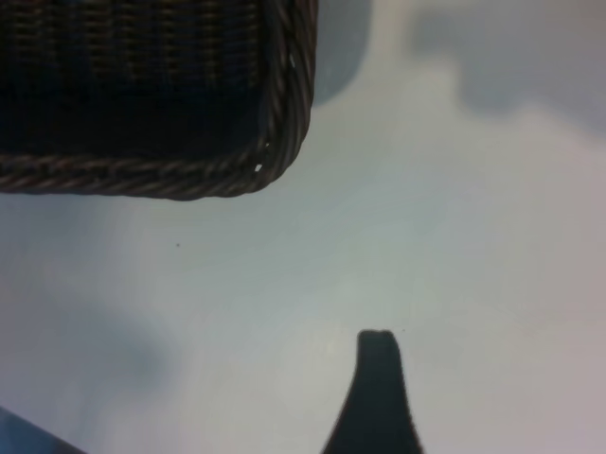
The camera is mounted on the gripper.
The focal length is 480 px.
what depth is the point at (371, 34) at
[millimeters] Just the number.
301

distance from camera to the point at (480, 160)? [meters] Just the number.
0.29

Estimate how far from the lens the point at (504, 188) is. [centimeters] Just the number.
29

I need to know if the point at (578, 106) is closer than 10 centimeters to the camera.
No.

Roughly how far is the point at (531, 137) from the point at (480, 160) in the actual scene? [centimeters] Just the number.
3

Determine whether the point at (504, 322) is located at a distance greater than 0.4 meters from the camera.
No.

